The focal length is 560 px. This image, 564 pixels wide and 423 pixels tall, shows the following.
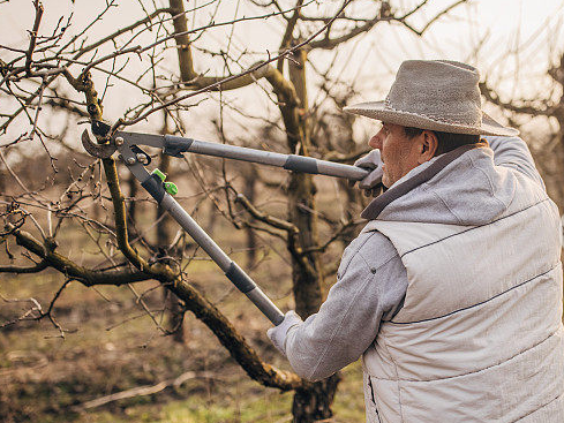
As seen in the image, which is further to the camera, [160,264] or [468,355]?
[160,264]

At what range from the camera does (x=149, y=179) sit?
2.03 m

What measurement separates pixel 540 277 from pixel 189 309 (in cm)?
143

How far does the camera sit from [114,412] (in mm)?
6389

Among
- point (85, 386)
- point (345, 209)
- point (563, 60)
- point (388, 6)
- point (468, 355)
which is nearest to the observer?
point (468, 355)

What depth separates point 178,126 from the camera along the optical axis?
7.68 feet

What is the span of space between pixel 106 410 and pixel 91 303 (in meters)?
4.94

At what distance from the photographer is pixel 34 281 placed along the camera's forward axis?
13.1 metres

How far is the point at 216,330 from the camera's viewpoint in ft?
8.01

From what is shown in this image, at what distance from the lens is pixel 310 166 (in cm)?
224

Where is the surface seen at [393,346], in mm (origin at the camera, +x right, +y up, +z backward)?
(332, -401, -1638)

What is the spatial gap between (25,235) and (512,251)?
5.27 ft

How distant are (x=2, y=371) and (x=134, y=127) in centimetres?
537

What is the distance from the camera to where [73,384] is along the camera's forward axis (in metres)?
7.01

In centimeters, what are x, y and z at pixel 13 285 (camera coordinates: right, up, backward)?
(-516, -145, -1167)

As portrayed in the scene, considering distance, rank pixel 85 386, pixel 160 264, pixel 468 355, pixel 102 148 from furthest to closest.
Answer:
pixel 85 386
pixel 160 264
pixel 102 148
pixel 468 355

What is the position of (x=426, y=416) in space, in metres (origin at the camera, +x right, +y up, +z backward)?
(0.42, -0.60, -1.59)

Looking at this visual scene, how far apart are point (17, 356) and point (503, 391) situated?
7.40m

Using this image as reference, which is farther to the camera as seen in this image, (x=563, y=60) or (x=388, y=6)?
(x=563, y=60)

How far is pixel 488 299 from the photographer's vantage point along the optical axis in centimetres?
155

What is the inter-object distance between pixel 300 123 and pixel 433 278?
1692 mm

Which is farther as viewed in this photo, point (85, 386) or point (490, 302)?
point (85, 386)

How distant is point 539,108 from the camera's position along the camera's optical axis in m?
3.94
